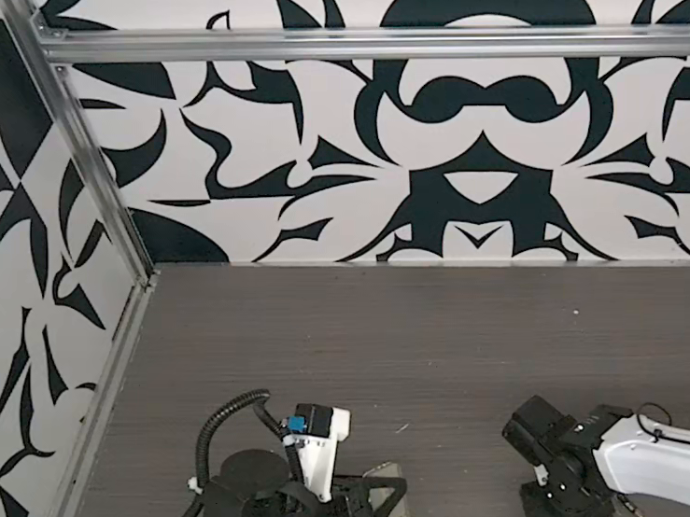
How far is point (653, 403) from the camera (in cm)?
72.4
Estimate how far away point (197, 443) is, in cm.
54.7
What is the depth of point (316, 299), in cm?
122.2
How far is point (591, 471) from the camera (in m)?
0.679
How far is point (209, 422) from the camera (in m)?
0.541
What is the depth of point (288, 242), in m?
1.238
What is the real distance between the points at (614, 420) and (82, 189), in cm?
89.3
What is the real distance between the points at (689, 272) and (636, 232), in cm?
12.1
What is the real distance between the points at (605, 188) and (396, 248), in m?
0.370
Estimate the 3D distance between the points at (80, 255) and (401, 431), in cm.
56.7
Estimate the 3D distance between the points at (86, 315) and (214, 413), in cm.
69.8
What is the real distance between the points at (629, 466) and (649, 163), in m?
0.647
